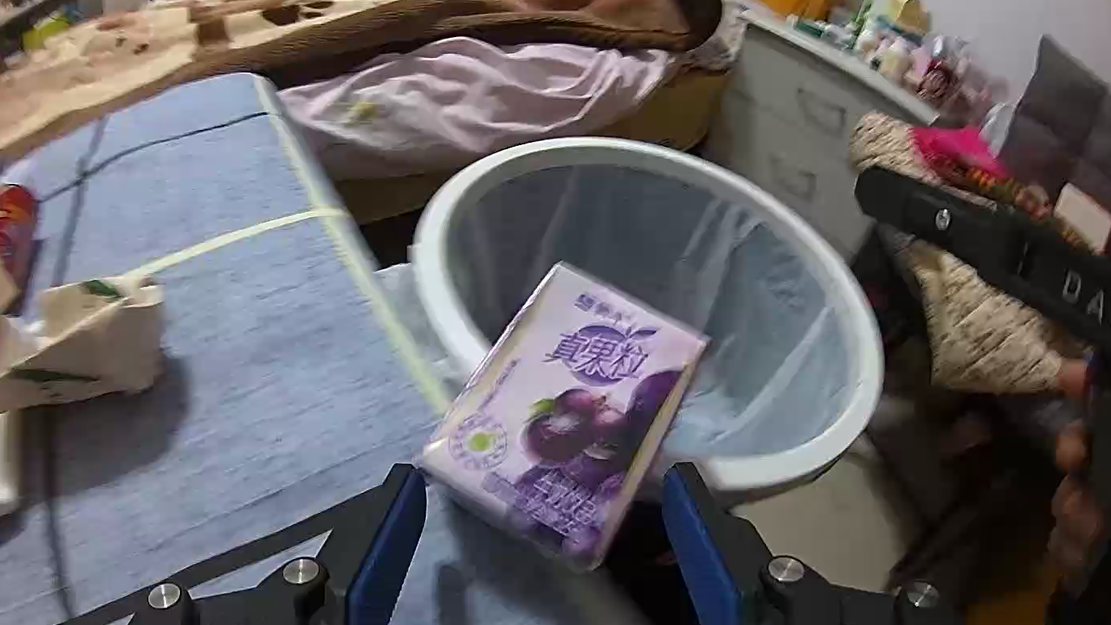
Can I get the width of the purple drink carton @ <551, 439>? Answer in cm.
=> 5.0 centimetres.
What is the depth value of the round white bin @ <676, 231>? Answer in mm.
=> 334 millimetres.
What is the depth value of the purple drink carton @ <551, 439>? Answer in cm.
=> 11.9 centimetres.
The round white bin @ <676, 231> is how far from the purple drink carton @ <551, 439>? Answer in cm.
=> 25.4 centimetres.
